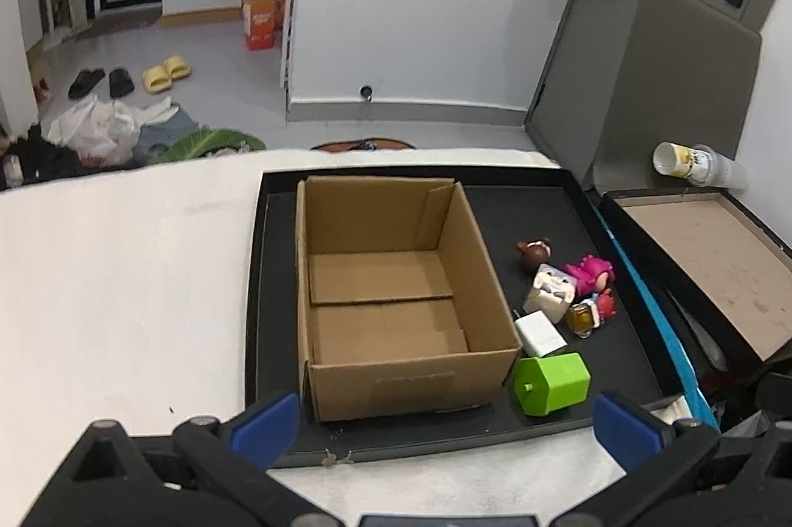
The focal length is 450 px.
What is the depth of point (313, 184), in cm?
39.6
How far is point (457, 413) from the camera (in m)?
0.379
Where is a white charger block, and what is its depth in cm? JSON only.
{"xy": [538, 335], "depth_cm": 43.3}
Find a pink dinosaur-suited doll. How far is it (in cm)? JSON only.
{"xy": [596, 275], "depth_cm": 48.8}
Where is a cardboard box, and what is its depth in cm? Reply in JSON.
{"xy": [403, 313], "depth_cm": 43.4}
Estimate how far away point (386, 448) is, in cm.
32.0
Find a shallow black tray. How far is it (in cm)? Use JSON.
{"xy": [518, 204], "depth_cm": 58.7}
